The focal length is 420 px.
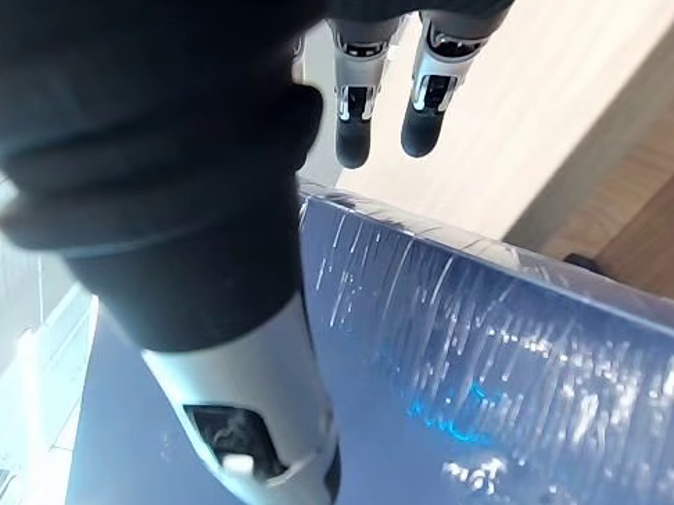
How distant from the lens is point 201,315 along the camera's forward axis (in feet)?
0.210

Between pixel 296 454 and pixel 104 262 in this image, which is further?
pixel 296 454

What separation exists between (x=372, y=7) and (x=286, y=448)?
99mm

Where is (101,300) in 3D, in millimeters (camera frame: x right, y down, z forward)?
(-37, 8, 64)

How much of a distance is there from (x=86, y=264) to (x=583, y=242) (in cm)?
71.5

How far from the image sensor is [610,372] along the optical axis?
121 mm

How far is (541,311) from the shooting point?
0.133 m

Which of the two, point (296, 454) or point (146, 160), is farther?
point (296, 454)

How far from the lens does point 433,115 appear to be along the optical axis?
0.190 metres

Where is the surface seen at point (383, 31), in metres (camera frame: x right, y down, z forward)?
(0.016, -0.078, 0.151)

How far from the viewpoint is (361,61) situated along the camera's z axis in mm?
170

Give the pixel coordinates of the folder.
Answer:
(493, 380)

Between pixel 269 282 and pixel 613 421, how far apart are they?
110 mm

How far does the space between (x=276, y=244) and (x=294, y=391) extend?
0.030 m

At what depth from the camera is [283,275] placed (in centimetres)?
6.7

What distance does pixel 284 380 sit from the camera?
0.075 meters

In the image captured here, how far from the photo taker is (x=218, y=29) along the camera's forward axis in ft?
0.160

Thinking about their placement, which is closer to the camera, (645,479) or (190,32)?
(190,32)
